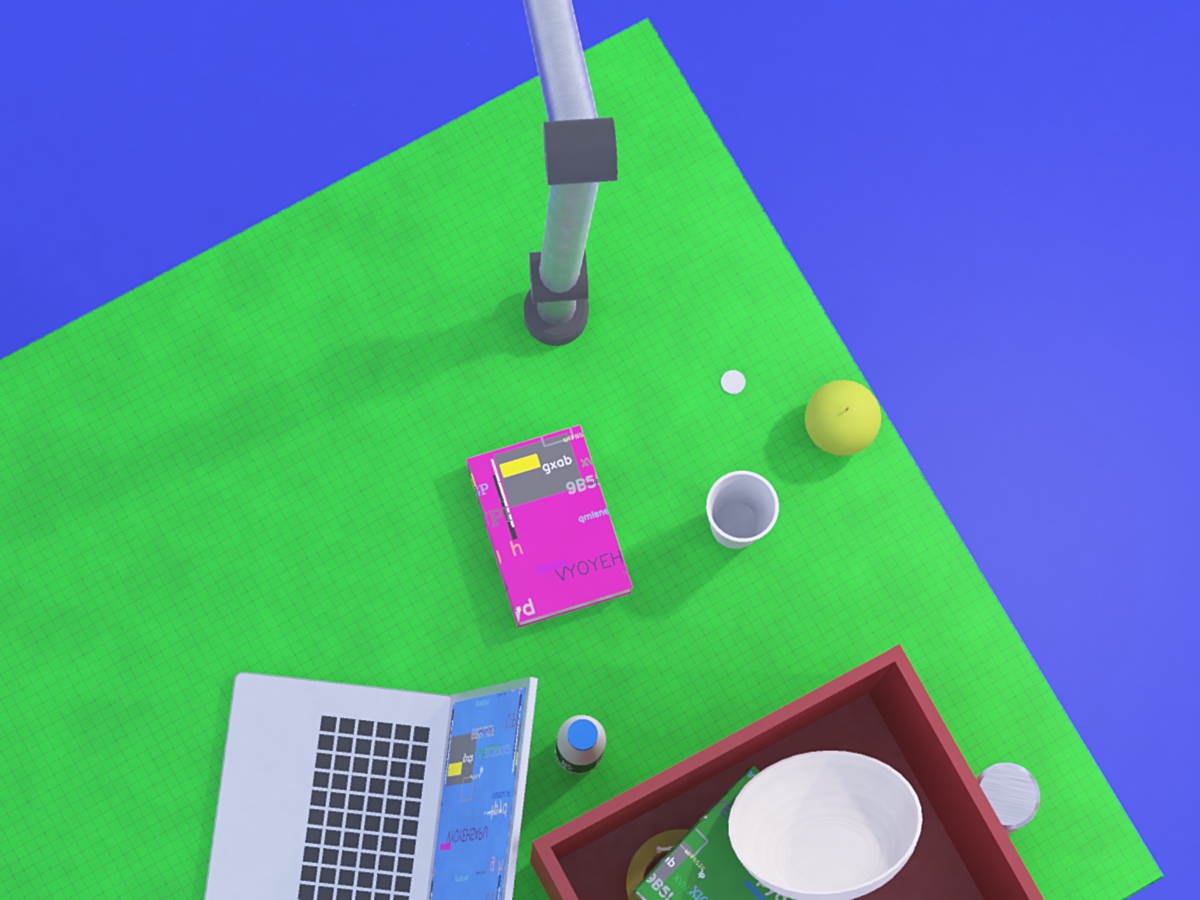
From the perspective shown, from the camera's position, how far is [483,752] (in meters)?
3.03

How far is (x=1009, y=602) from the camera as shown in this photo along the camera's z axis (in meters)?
4.15

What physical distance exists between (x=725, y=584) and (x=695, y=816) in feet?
0.80

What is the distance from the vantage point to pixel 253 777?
122.72 inches

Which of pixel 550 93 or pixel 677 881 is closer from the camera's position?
pixel 550 93

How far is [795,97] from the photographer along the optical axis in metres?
4.29

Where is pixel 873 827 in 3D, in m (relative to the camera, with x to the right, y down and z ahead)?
(0.263, 0.363, 2.965)

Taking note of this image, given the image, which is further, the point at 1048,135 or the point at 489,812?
the point at 1048,135

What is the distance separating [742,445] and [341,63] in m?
1.29

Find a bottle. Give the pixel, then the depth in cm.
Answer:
(580,744), 301.1 cm

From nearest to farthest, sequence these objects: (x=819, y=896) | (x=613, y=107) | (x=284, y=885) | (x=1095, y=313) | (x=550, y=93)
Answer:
(x=550, y=93), (x=819, y=896), (x=284, y=885), (x=613, y=107), (x=1095, y=313)

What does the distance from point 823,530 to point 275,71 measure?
1.41m

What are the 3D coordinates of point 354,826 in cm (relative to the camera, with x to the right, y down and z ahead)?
(-24.8, 38.0, 310.9)

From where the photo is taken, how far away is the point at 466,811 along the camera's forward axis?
304.2cm

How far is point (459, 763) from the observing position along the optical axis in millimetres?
3083

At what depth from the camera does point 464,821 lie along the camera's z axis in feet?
9.98

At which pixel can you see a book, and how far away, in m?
[549,526], 3.164 m

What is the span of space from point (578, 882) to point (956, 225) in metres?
1.46

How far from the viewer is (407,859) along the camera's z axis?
3.10 m
